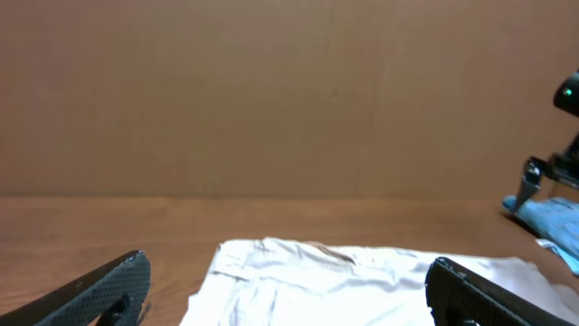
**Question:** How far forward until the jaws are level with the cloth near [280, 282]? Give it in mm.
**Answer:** 226

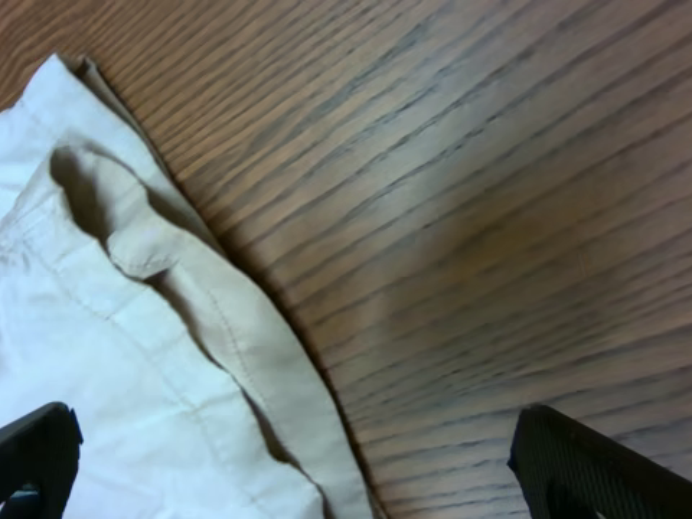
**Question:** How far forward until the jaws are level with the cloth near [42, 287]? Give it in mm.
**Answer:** 116

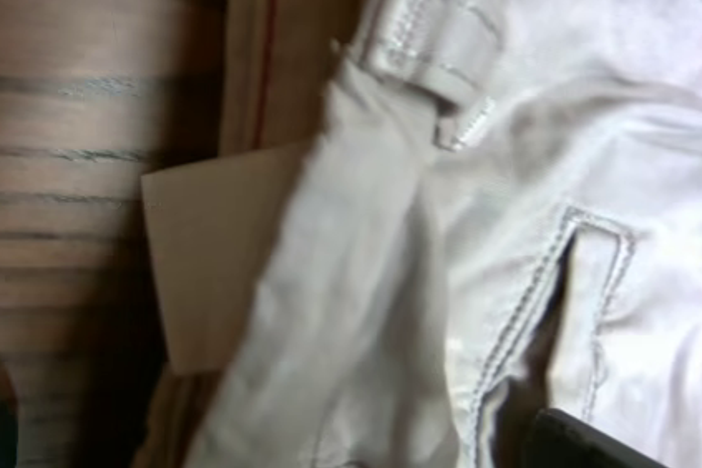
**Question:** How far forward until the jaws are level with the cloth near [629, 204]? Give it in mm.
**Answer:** 57

